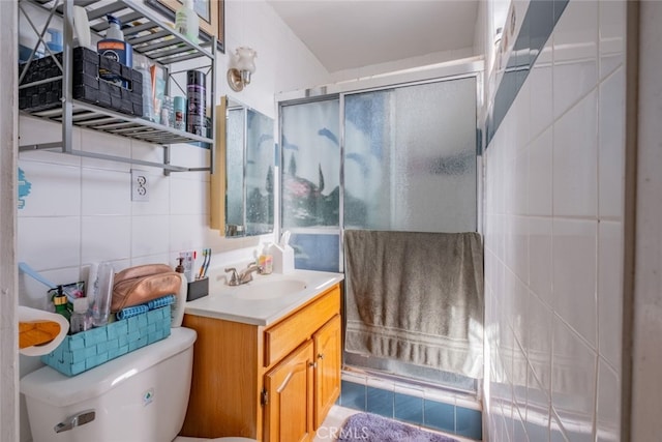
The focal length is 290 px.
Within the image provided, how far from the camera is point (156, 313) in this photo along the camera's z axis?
3.20ft

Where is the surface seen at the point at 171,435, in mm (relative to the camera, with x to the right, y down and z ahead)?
(-529, 708, 966)

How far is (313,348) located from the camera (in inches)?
55.2

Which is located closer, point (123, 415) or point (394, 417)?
point (123, 415)

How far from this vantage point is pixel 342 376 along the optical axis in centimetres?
179

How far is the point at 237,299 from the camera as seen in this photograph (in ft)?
4.08

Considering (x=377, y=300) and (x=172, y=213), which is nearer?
(x=172, y=213)

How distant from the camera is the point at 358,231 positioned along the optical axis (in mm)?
1731

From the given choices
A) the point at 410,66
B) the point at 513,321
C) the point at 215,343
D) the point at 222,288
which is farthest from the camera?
the point at 410,66

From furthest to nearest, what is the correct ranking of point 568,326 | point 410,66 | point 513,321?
point 410,66
point 513,321
point 568,326

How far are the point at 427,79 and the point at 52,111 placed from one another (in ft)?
5.18

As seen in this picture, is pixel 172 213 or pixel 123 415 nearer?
pixel 123 415

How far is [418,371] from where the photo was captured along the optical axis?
166 centimetres

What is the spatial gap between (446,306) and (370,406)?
770mm

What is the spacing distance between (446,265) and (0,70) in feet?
5.28

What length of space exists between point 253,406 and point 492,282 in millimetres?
1013

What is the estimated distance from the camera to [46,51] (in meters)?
0.81

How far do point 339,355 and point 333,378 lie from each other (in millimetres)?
125

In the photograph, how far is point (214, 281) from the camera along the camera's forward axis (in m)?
1.43

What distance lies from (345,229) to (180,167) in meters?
0.95

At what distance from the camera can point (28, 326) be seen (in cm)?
40

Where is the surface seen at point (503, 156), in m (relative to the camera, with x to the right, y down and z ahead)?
(0.55, -0.20, 0.93)

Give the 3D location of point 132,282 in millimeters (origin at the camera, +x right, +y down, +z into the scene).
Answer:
(-642, 198, 947)
